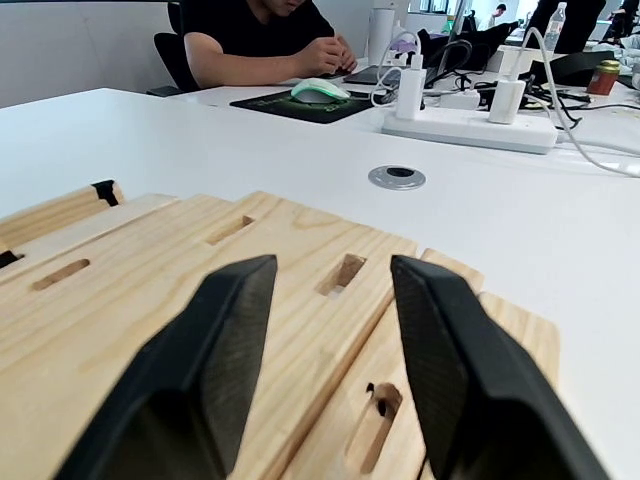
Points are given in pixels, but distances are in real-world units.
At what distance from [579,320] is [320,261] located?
14.6 centimetres

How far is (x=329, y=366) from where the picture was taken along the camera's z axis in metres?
0.119

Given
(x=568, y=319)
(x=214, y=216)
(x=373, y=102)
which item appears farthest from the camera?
(x=373, y=102)

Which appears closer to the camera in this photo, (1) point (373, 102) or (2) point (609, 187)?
(2) point (609, 187)

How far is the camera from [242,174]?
1.077 feet

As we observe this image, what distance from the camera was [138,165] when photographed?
1.141ft

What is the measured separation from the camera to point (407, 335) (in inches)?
3.50

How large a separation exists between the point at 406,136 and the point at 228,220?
33.5cm

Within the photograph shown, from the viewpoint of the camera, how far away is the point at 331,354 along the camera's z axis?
0.123 metres

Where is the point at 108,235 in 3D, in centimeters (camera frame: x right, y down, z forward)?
(-13.8, -1.3, 19.5)

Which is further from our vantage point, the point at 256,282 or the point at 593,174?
the point at 593,174

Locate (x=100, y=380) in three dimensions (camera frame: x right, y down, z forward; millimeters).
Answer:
(-82, 46, 112)

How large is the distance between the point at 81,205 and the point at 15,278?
9.5 centimetres

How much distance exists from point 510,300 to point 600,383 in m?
0.057

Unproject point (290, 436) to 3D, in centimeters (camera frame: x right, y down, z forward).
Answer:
(-1.1, 5.9, 9.9)

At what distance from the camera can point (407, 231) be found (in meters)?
0.240

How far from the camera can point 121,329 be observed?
5.15 inches

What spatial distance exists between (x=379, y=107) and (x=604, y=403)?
598 mm

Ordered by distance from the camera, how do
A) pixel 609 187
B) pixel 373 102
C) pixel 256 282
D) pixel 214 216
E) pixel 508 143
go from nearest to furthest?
pixel 256 282 → pixel 214 216 → pixel 609 187 → pixel 508 143 → pixel 373 102

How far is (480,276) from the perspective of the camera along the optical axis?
0.167 meters

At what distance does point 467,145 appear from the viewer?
0.414 metres

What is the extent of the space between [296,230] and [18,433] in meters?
0.148

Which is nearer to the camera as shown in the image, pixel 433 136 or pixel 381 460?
pixel 381 460
